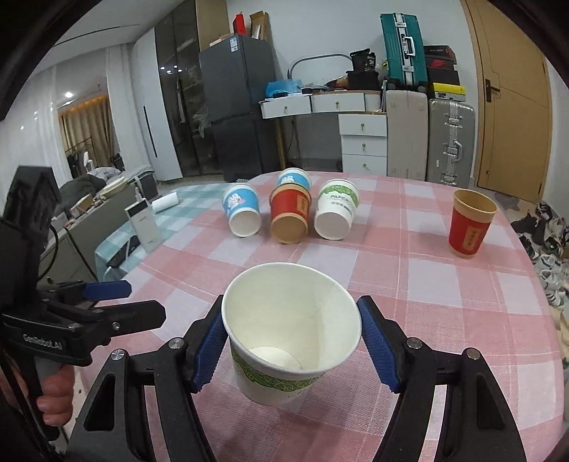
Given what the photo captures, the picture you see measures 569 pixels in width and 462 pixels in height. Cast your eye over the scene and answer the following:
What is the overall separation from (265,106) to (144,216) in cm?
146.5

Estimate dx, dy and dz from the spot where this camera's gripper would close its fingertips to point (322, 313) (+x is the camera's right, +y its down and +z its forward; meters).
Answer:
(0.016, 0.005, 0.000)

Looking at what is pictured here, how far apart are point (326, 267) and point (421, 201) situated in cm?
29.0

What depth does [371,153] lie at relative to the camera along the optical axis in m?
1.466

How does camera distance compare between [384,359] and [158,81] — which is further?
[158,81]

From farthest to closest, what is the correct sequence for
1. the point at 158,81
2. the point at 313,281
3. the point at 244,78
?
1. the point at 158,81
2. the point at 244,78
3. the point at 313,281

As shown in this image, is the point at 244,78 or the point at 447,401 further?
the point at 244,78

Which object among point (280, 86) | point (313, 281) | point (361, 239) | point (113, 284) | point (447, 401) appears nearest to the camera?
point (447, 401)

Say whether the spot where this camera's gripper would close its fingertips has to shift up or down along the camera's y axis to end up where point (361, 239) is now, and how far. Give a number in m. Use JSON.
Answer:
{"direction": "up", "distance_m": 0.047}

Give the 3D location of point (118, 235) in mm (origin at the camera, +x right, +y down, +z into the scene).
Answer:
(-759, -49, 722)

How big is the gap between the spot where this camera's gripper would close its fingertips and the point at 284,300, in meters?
0.010

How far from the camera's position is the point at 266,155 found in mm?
1894

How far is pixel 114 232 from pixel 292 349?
1.049 meters

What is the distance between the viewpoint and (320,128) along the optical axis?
75.24 inches

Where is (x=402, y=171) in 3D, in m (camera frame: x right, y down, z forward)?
(0.812, -0.563, 1.425)

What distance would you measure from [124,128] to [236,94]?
1909 millimetres

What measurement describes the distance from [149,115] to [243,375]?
322.9 centimetres

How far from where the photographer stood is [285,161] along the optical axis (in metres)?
2.066

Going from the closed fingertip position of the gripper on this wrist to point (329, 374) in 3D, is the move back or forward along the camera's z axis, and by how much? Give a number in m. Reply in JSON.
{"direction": "forward", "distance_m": 0.043}

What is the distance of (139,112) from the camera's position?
2038 millimetres

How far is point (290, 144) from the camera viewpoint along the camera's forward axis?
2125mm

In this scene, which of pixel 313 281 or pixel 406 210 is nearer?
pixel 313 281

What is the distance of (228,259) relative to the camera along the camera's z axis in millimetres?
331

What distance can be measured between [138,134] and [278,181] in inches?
124.41

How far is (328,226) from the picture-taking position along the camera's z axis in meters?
0.322

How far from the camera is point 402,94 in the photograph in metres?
1.080

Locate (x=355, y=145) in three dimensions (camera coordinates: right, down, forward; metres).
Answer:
(0.461, -0.761, 1.477)
